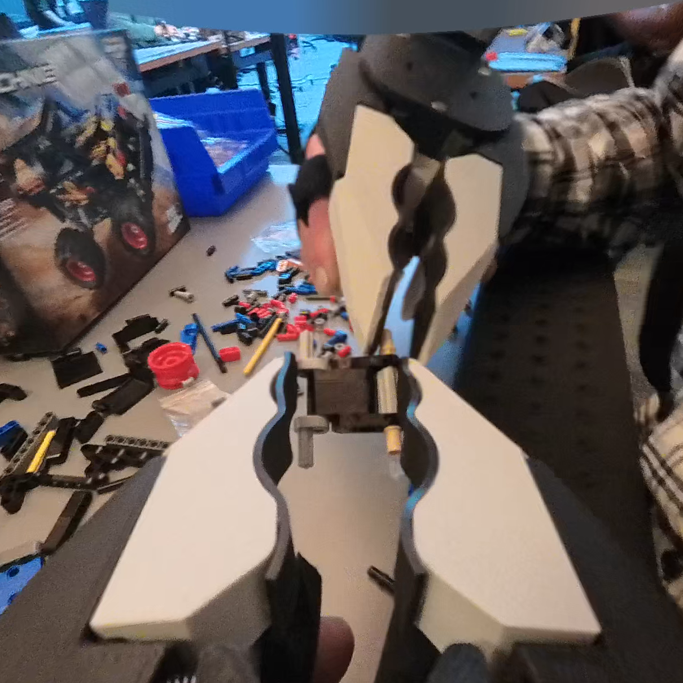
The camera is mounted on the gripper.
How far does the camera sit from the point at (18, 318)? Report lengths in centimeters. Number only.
36.0
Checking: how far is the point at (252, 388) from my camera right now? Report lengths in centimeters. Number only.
11.5
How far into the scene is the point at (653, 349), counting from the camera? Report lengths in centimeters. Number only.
24.1
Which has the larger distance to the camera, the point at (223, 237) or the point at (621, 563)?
point at (223, 237)
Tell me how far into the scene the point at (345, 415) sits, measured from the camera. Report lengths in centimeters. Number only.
14.5
